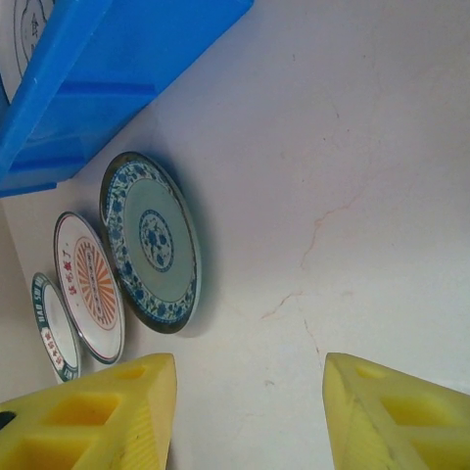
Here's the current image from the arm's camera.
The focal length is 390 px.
Suppose the white plate located at (91, 293) gets bumped rightward in the photo. Does that move it toward the centre?
yes

Turning the image 90 degrees clockwise, in which half would the white plate located at (91, 293) land, bottom or top?
top

